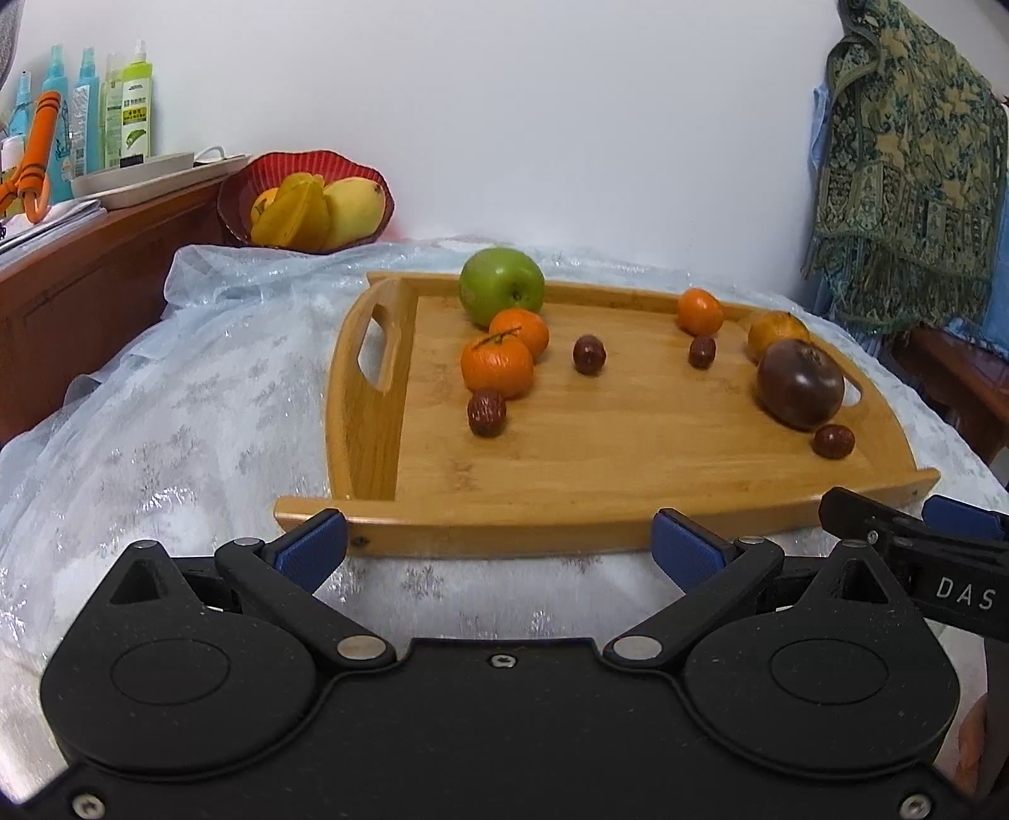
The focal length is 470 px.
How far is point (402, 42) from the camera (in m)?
0.512
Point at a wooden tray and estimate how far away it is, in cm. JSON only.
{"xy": [586, 459], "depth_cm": 22.7}
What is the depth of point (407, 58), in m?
0.526
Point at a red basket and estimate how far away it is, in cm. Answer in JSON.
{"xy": [236, 195], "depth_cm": 46.5}
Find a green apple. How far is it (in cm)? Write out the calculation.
Position in the image: (499, 277)
Endpoints: (459, 296), (541, 271)
Size in pixels = √((541 - 459)² + (296 - 271)²) = 86 px
Actual size ≈ 5.7 cm
Depth = focal length · actual size / size in pixels = 470 · 5.7 / 86 = 31.2 cm
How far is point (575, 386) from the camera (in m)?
0.281
